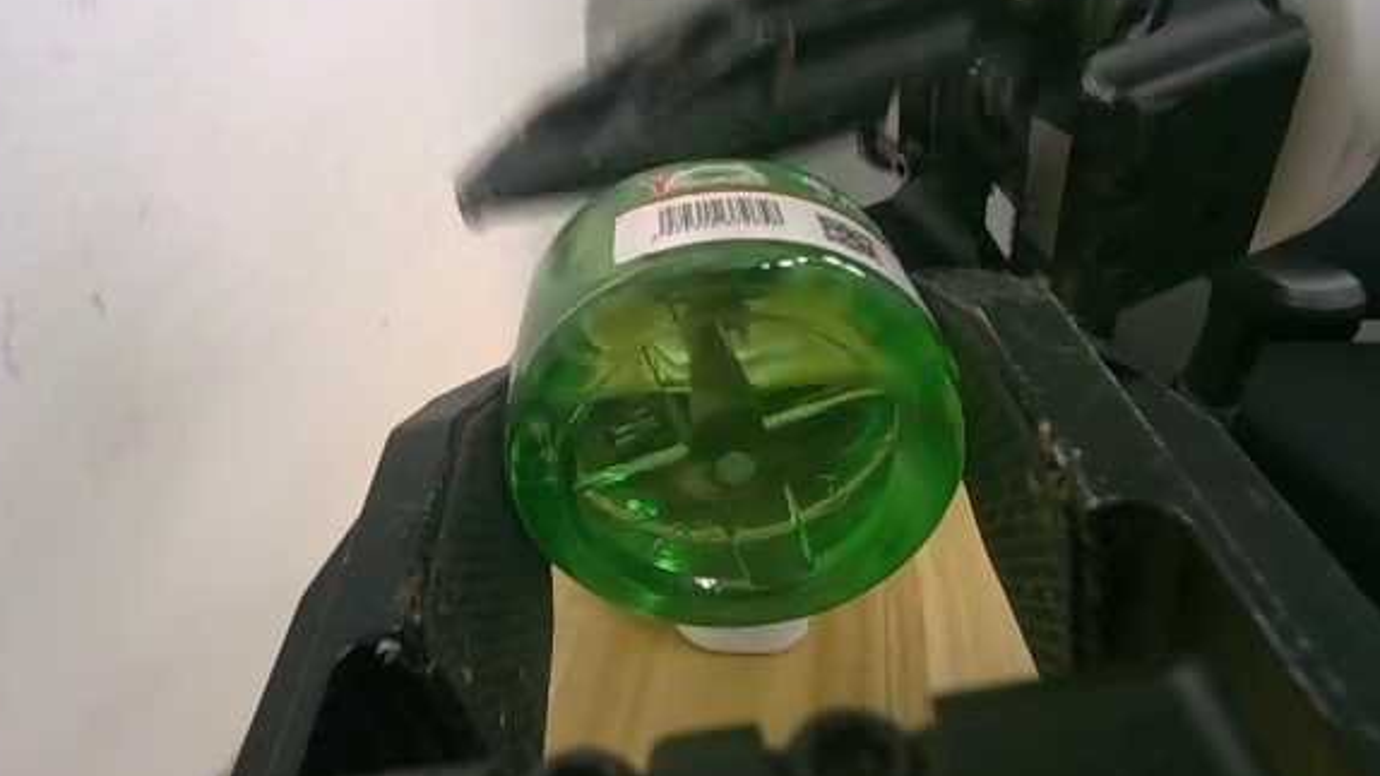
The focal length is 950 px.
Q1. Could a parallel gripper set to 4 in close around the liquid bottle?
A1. yes

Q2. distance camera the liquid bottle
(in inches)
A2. around 3.6 in

